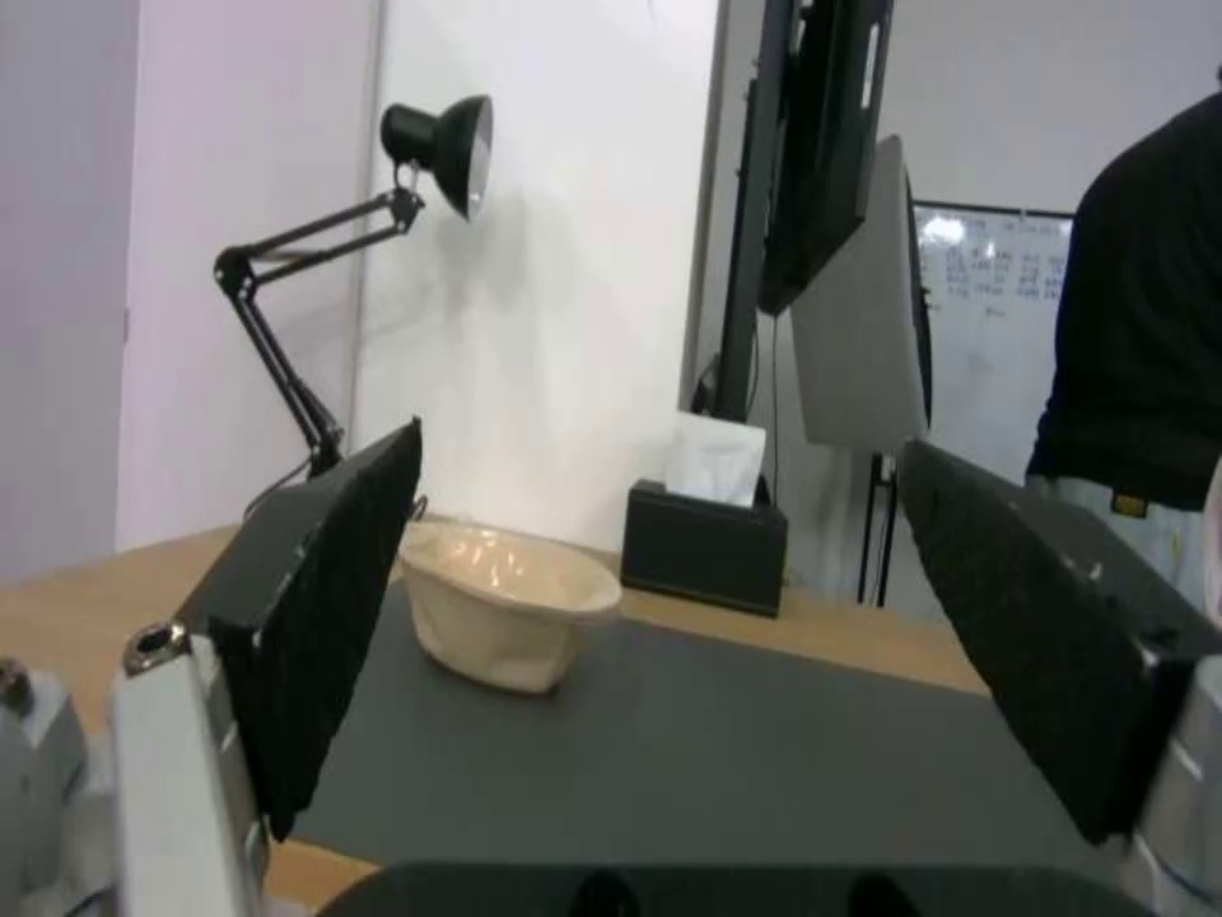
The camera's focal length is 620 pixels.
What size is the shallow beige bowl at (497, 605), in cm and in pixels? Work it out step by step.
Actual span ≈ 14.4 cm
Edges: (405, 578), (578, 630)
Apparent span = √((578 − 405)² + (630 − 578)²) = 181 px
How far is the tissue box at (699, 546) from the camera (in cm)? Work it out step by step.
Actual span ≈ 19.8 cm
Edges: (625, 530), (783, 564)
Apparent span = √((783 − 625)² + (564 − 530)²) = 162 px
Depth = focal length × actual span / apparent span = 620 × 19.8 / 162 = 75.8 cm
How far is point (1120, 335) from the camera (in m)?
1.148
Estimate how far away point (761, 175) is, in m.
1.023
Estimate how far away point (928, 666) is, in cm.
67.9
